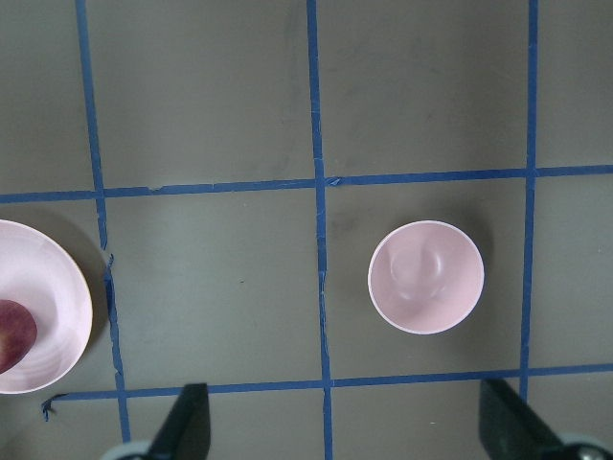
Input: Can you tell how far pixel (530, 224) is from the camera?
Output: Approximately 19.8 inches.
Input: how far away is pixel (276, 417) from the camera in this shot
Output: Looks like 21.0 inches.
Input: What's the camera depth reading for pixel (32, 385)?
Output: Maybe 19.6 inches.
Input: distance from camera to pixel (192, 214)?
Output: Around 19.5 inches.
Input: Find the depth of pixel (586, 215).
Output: I'd estimate 19.8 inches.
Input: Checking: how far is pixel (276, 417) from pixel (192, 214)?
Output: About 10.3 inches, straight-line.
